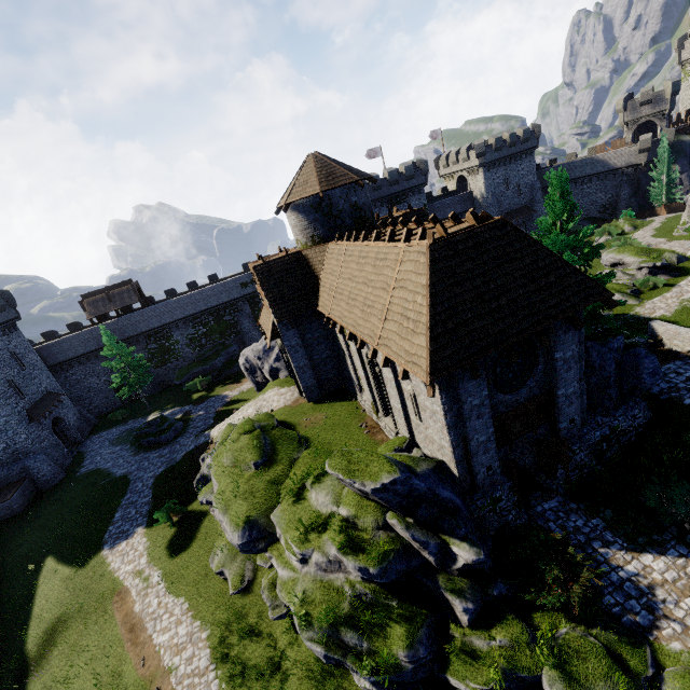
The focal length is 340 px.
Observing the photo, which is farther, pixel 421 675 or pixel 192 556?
pixel 192 556

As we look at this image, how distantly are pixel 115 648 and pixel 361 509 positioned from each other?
602 inches

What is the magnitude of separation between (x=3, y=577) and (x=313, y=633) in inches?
978

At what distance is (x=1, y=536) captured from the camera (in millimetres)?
26438

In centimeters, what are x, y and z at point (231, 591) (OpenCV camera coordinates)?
(-536, 1161, 1627)

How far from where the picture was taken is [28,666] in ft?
58.1

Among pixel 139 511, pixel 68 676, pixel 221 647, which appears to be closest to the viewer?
pixel 221 647

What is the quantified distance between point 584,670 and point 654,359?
34.9 ft

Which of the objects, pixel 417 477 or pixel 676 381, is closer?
pixel 417 477

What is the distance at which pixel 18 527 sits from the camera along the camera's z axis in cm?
2689

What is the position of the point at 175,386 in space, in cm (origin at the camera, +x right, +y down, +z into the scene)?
(-2226, 544, 4522)

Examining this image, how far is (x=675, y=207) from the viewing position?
151 ft

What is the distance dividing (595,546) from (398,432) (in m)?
8.10

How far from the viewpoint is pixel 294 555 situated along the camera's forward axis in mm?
12516

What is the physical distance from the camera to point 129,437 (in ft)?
116

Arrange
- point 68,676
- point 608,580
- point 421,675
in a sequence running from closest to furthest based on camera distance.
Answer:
point 421,675
point 608,580
point 68,676

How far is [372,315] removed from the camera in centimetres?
1359

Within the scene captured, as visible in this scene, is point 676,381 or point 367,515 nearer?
point 367,515

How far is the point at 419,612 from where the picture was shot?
35.1ft

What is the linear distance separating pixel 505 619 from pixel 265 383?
22.9 meters

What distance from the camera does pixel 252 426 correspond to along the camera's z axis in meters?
19.2

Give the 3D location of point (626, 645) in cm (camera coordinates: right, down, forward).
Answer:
(769, 819, 941)

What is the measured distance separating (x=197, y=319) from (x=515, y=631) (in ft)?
148
